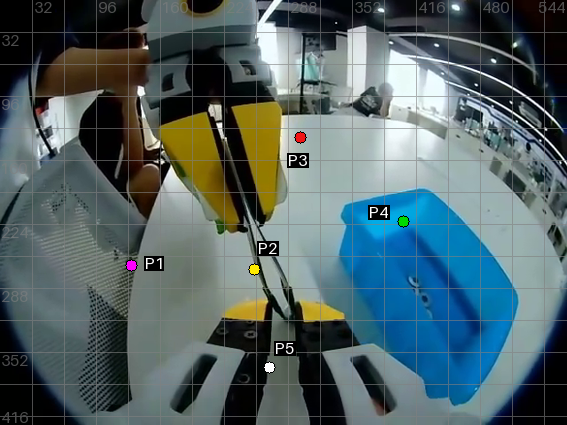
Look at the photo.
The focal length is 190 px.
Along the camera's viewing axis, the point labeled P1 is 16 cm out.
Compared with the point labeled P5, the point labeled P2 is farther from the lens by 6 cm.
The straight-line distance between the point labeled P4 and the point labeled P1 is 31 cm.
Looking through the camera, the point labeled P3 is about 42 cm away.
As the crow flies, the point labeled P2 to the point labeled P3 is 37 cm.
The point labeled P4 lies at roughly 17 cm from the camera.
